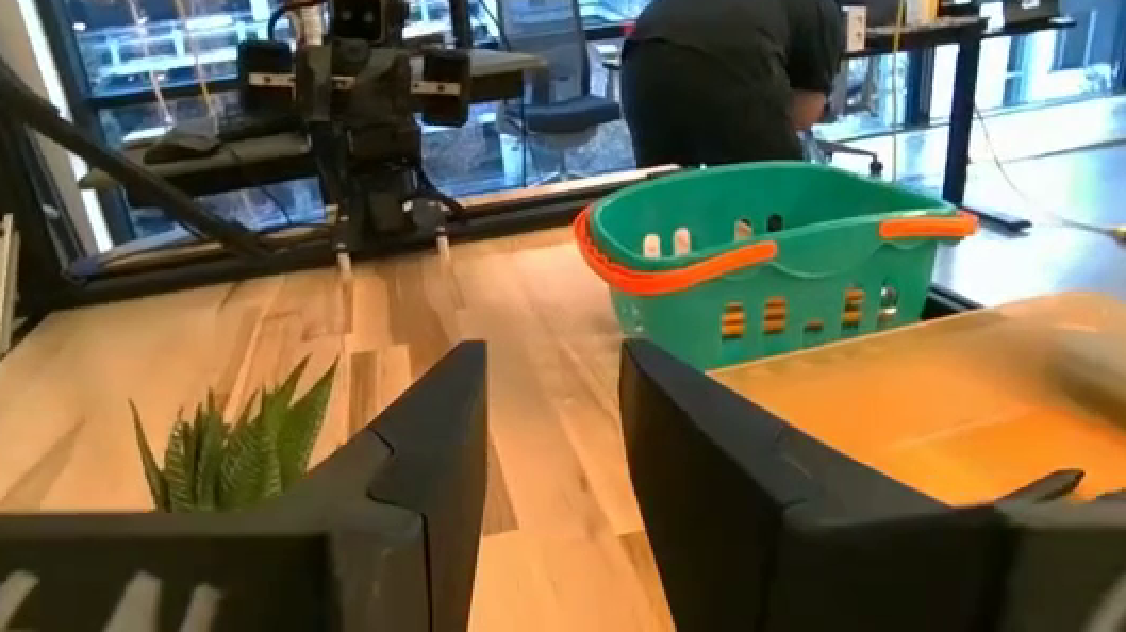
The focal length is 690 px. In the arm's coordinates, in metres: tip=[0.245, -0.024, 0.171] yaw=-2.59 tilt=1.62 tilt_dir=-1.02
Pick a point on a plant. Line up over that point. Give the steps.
Plant: pixel (235, 462)
Going straight down, the gripper lands: below the image
Offset right in the image ≈ -0.112 m
Offset up in the image ≈ 0.109 m
Image right, in the arm's axes = (cos(yaw), sin(yaw)) = (cos(-2.59), sin(-2.59)) = (-0.852, -0.524)
Image up, in the arm's axes = (-sin(yaw), cos(yaw)) = (0.524, -0.852)
Move = offset right × image right + offset up × image up = -0.112 × (-0.852, -0.524) + 0.109 × (0.524, -0.852) = (0.153, -0.034) m
Target = tip + move = (0.245, -0.024) + (0.153, -0.034) = (0.398, -0.058) m
Distance to move = √(0.153² + (-0.034)²) = 0.157 m
Already lined up (within 0.02 m)? 0.157 ≥ 0.02, so no
